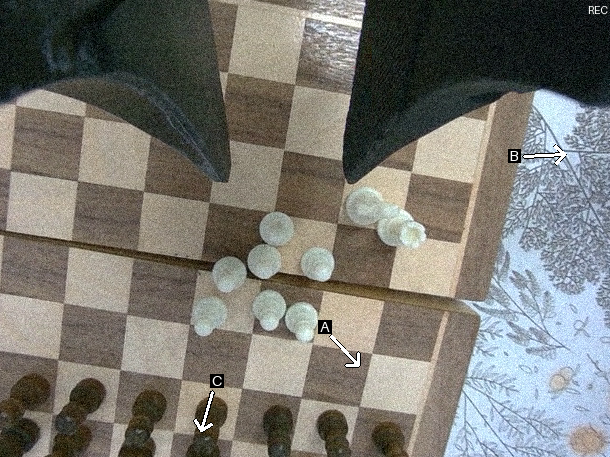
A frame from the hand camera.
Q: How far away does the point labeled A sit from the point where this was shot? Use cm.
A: Estimated at 21.0 cm.
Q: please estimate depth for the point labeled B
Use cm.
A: Its depth is about 23.0 cm.
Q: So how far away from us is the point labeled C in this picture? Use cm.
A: Estimated at 18.5 cm.
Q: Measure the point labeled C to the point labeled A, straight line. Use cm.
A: 8.1 cm or so.
